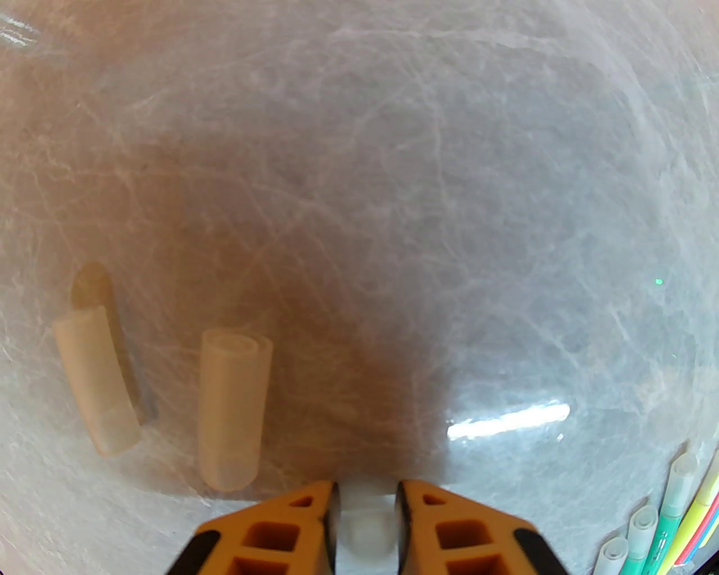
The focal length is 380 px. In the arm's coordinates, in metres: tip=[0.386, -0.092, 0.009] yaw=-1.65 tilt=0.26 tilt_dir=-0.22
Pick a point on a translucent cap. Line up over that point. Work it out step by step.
Translucent cap: at (613, 553)
Going straight down, the gripper lands at: (338, 476)
Offset right in the picture: about 0.131 m
Offset up in the picture: about -0.079 m
Picture right, in the arm's axes = (cos(yaw), sin(yaw)) = (cos(-1.65), sin(-1.65)) = (-0.079, -0.997)
Picture up, in the arm's axes = (-sin(yaw), cos(yaw)) = (0.997, -0.079)
Move = offset right * picture right + offset up * picture up = 0.131 * (-0.079, -0.997) + (-0.079) * (0.997, -0.079) = (-0.089, -0.124) m
Target = tip + move = (0.386, -0.092) + (-0.089, -0.124) = (0.297, -0.216) m
Length of the move = sqrt((-0.089)^2 + (-0.124)^2) = 0.153 m
Lined up before moving (within 0.02 m)? 0.153 >= 0.02, so no
